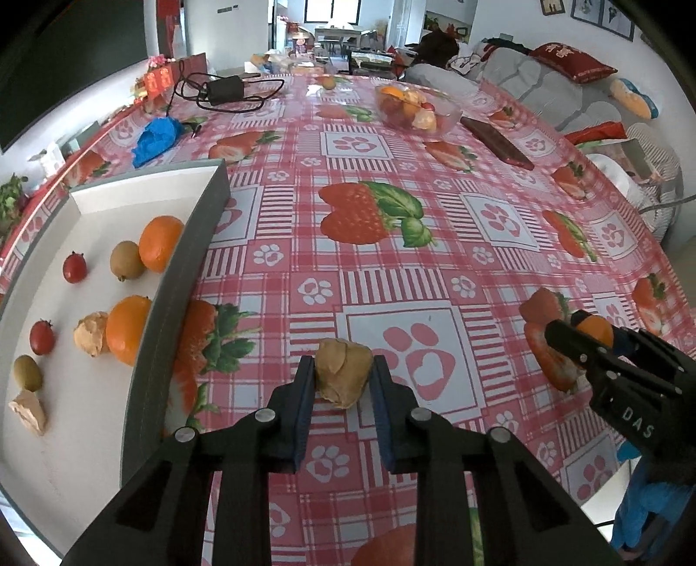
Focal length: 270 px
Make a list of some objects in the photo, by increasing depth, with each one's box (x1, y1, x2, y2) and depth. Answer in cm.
- brown kiwi fruit: [110, 241, 145, 282]; 12.8 cm
- clear plastic fruit bowl: [375, 83, 462, 136]; 26.3 cm
- black power adapter: [206, 75, 244, 106]; 34.0 cm

